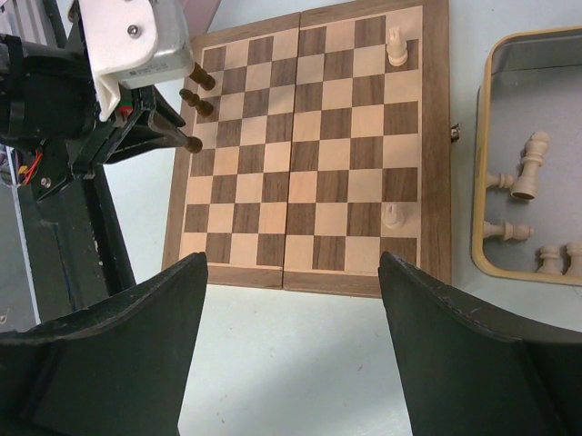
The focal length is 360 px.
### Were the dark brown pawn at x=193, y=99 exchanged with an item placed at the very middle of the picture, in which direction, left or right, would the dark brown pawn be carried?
Right.

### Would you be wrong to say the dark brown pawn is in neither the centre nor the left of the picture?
Yes.

